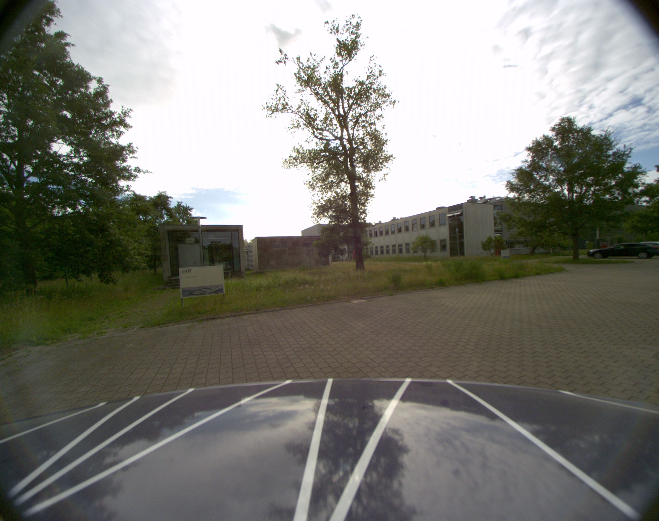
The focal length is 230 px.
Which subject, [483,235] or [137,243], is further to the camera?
[483,235]

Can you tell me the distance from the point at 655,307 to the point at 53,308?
17630 mm

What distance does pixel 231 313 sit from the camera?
21.3 feet

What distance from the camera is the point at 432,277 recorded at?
1255 cm

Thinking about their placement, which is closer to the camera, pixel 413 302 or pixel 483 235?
pixel 413 302

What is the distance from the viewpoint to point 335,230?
57.6 feet

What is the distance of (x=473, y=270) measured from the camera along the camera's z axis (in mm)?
11012

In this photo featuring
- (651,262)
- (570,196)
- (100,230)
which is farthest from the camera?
(570,196)

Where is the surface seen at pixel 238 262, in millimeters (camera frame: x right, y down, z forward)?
(-8697, -76, 21808)

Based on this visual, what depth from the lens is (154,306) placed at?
918 cm

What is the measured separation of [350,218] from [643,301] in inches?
481

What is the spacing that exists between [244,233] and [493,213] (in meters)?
34.6

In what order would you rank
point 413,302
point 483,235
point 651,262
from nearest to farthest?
point 413,302 → point 651,262 → point 483,235

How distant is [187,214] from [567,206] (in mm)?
51501

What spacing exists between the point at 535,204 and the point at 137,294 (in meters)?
28.7

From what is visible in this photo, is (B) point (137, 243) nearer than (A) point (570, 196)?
Yes

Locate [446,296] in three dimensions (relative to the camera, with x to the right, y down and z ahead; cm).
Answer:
(410, 118, 823)

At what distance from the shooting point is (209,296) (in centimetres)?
773

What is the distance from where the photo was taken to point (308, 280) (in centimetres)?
1083

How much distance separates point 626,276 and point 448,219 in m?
24.7

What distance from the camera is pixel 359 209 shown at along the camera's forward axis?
1541 centimetres

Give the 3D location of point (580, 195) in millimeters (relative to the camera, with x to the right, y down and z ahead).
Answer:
(18817, -5103, 17421)

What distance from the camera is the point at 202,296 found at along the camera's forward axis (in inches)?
303
